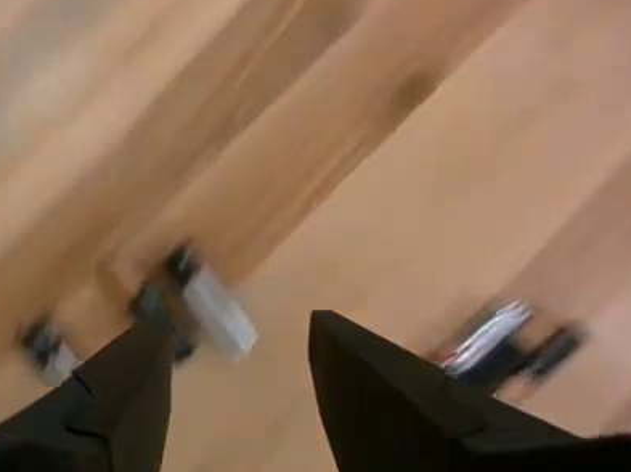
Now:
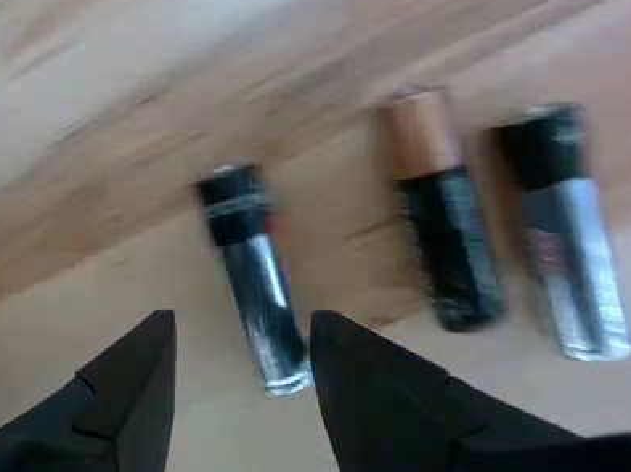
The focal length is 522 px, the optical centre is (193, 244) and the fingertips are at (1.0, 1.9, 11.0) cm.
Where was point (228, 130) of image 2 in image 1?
[24, 298]
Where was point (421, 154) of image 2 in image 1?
[127, 286]
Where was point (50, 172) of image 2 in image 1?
out of view
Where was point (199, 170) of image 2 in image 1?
[15, 328]
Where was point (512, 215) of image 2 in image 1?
[182, 301]
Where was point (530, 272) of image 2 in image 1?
[200, 325]
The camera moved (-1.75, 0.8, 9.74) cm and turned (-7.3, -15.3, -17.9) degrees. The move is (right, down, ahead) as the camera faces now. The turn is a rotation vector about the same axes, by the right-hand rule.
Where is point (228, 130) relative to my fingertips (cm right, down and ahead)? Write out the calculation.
In image 1: (24, 298)
Lens distortion: small
Without the rotation = (24, 298) rotated by (7.3, 15.3, 17.9) degrees = (169, 200)
Disparity in y = 200 - 130 = 70 px
Pixels from centre = 200 - 244 = -44 px
Depth = (focal length × move down - pixels from centre × move ahead) / disparity = (522 × 0.8 - (-44) × 9.74) / 70 = (417.6 - (-428.56)) / 70 = 846.16 / 70 = 12.1 cm
Right of the camera = (x - centre x) × depth / focal length = (228 - 193) × 12.1 / 522 = 0.8 cm
Down from the camera = (y - centre y) × depth / focal length = (130 - 244) × 12.1 / 522 = -2.6 cm
Offset = (right, down, depth) - fingertips = (0.8, -2.6, 12.1) - (1.0, 1.9, 11.0) = (-0.2, -4.5, 1.1) cm
Is that point where the fingertips would close? no
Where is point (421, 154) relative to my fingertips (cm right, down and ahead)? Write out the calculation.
In image 1: (127, 286)
Lens distortion: small
Without the rotation = (127, 286) rotated by (7.3, 15.3, 17.9) degrees = (266, 220)
Disparity in x = 266 - 421 = -155 px
Pixels from centre = 266 - 193 = 73 px
Depth = (focal length × move right - pixels from centre × move ahead) / disparity = (522 × (-1.75) - 73 × 9.74) / (-155) = (-913.5 - 711.02) / (-155) = -1624.52 / (-155) = 10.5 cm
Right of the camera = (x - centre x) × depth / focal length = (421 - 193) × 10.5 / 522 = 4.6 cm
Down from the camera = (y - centre y) × depth / focal length = (154 - 244) × 10.5 / 522 = -1.8 cm
Offset = (right, down, depth) - fingertips = (4.6, -1.8, 10.5) - (1.0, 1.9, 11.0) = (3.6, -3.7, -0.5) cm
Is that point where the fingertips would close? no
